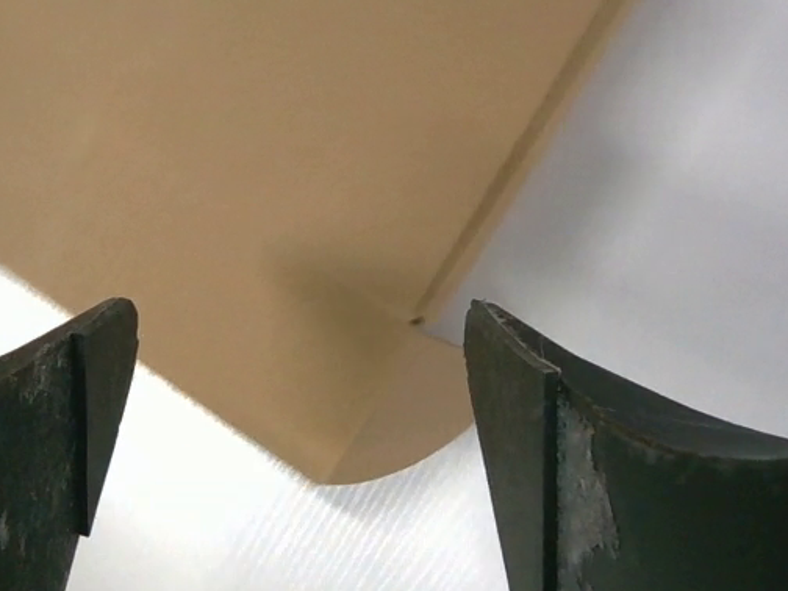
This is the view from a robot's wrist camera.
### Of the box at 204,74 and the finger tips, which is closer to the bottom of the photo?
the finger tips

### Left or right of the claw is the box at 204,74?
left

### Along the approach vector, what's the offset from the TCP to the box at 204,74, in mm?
87

